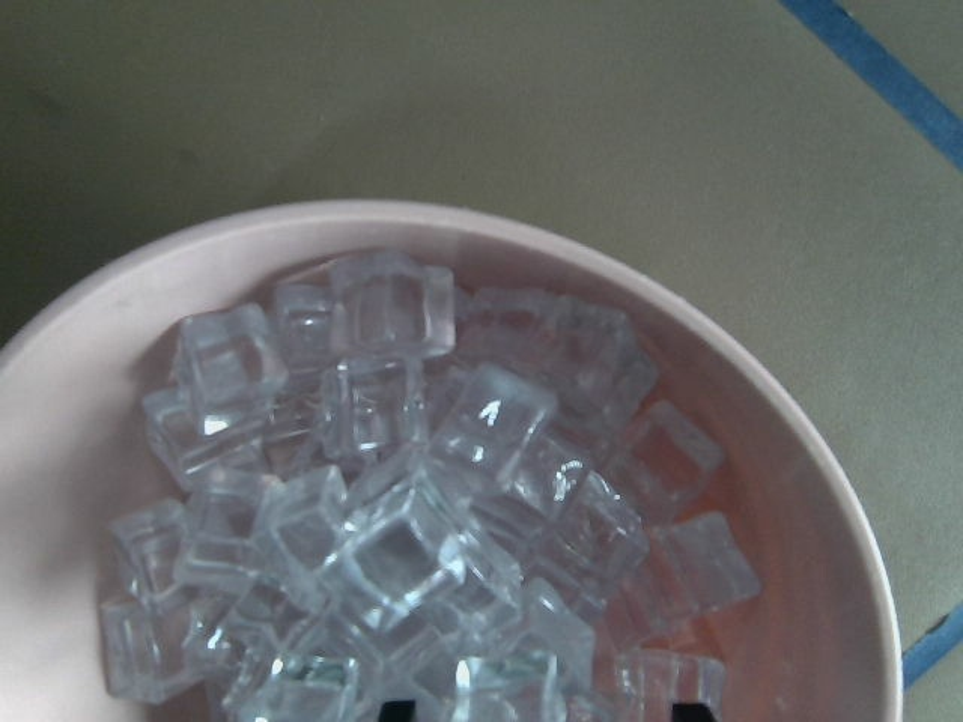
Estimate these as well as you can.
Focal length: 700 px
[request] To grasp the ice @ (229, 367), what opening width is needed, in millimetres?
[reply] The ice @ (229, 367): about 27 millimetres.
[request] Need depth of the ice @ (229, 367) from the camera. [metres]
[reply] Roughly 0.169 metres from the viewpoint.
